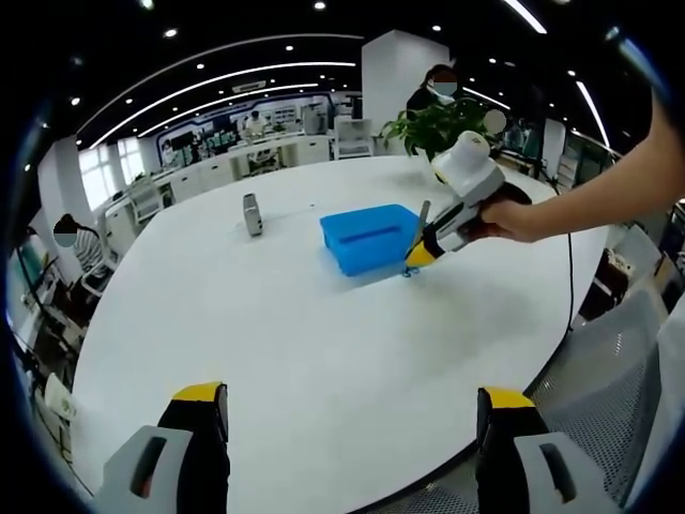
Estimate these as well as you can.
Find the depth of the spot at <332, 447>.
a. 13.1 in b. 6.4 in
b
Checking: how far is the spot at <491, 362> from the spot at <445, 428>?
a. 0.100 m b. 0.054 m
a
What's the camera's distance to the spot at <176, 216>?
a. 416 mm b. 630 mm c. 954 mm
b
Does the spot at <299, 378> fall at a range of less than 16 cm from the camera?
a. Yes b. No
b
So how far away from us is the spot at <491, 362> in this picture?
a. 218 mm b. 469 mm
a
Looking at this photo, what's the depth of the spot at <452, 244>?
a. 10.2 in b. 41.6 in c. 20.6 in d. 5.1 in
a
